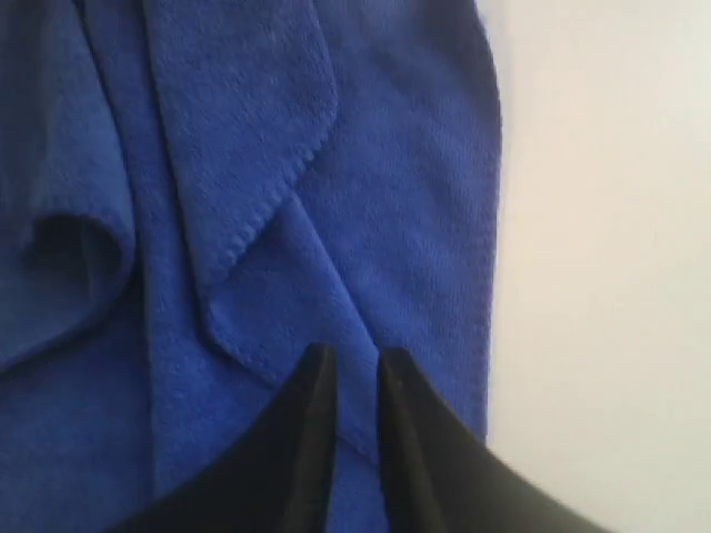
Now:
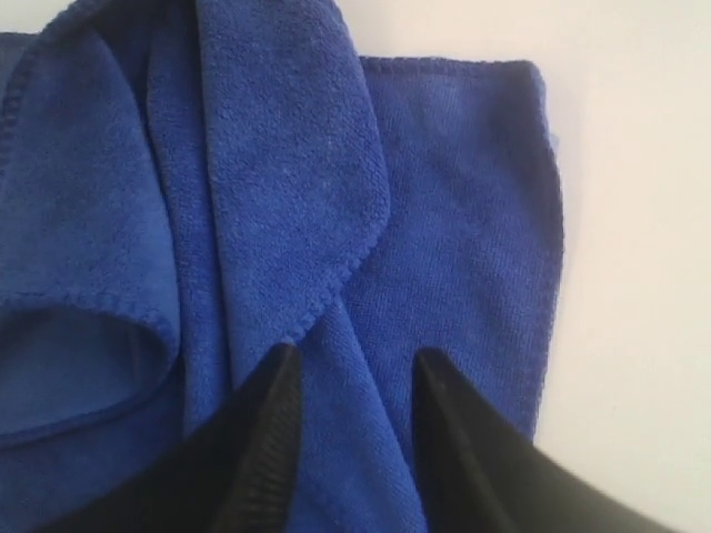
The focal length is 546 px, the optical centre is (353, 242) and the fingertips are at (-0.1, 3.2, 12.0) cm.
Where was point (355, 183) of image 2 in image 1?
[302, 75]
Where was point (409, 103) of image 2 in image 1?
[347, 5]
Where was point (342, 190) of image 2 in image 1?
[290, 85]
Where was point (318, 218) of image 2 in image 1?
[268, 113]
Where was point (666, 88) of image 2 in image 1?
out of view
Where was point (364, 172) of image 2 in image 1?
[310, 63]
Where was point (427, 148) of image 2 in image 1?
[368, 45]
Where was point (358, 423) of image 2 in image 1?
[324, 307]
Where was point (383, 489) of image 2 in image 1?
[354, 366]
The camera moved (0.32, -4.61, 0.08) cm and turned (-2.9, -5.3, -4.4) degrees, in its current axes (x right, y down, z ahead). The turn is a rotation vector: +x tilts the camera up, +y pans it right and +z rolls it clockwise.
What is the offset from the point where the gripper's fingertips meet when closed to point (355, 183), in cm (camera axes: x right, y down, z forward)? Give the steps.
In image 1: (302, 75)
Lens distortion: small
With the camera's turn undone = (302, 75) rotated by (2.9, 5.3, 4.4) degrees = (366, 43)
Parallax in y = 43 - 183 = -140 px
Pixels from centre = 43 - 242 = -199 px
Depth = (focal length * move down - pixels from centre * move ahead) / parallax = (546 * (-4.61) - (-199) * 0.08) / (-140) = (-2517.06 - (-15.92)) / (-140) = -2501.14 / (-140) = 17.9 cm
Right of the camera = (x - centre x) * depth / focal length = (355 - 353) * 17.9 / 546 = 0.1 cm
Down from the camera = (y - centre y) * depth / focal length = (183 - 242) * 17.9 / 546 = -1.9 cm
Offset = (right, down, depth) - fingertips = (0.1, -1.9, 17.9) - (-0.1, 3.2, 12.0) = (0.2, -5.1, 5.9) cm
Is that point where the fingertips would close? no
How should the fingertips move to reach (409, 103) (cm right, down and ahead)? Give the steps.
In image 1: (347, 5)
Lens distortion: small
With the camera's turn undone = (347, 5) rotated by (2.9, 5.3, 4.4) degrees = (418, -28)
Parallax in y = -28 - 103 = -131 px
Pixels from centre = -28 - 242 = -270 px
Depth = (focal length * move down - pixels from centre * move ahead) / parallax = (546 * (-4.61) - (-270) * 0.08) / (-131) = (-2517.06 - (-21.6)) / (-131) = -2495.46 / (-131) = 19.0 cm
Right of the camera = (x - centre x) * depth / focal length = (409 - 353) * 19.0 / 546 = 1.9 cm
Down from the camera = (y - centre y) * depth / focal length = (103 - 242) * 19.0 / 546 = -4.8 cm
Offset = (right, down, depth) - fingertips = (1.9, -4.8, 19.0) - (-0.1, 3.2, 12.0) = (2.0, -8.0, 7.0) cm
Is that point where the fingertips would close? no
